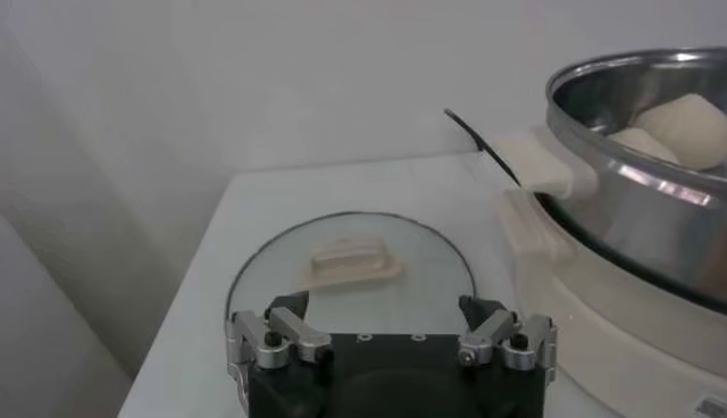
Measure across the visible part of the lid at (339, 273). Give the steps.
Physical size ≈ 27.9 cm
Edge pixels: (239, 273), (470, 273)
Apparent size = 470 − 239 = 231 px
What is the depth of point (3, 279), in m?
0.517
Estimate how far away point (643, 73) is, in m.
0.356
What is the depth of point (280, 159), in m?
0.654
